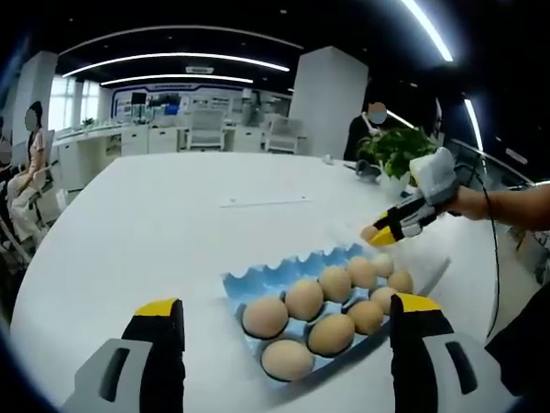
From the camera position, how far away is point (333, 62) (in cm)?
255.9

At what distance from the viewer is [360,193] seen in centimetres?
69.2

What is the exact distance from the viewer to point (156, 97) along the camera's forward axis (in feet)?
12.65

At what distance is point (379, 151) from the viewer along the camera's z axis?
736mm

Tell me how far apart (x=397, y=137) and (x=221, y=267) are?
811 millimetres

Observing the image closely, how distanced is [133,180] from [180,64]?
6.10 metres

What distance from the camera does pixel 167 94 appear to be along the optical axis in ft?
12.94

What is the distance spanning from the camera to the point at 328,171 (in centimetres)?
94.5

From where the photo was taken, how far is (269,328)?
151 mm

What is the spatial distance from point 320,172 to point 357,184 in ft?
0.62

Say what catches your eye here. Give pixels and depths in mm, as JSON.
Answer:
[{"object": "white table", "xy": [168, 234], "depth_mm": 310}, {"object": "potted plant", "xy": [397, 150], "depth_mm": 649}, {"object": "blue egg tray", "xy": [287, 274], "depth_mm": 243}, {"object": "white tray", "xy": [424, 261], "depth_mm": 327}]

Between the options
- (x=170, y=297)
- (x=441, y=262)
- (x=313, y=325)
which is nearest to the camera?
(x=313, y=325)

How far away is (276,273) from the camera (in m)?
0.24

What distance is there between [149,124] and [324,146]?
2635 mm

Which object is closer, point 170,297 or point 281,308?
point 281,308

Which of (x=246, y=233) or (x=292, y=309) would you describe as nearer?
(x=292, y=309)

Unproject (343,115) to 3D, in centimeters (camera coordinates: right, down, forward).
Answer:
(116.5, -158.5, 296.4)

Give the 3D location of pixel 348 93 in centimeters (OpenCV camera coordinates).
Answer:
(128.5, -202.0, 286.1)
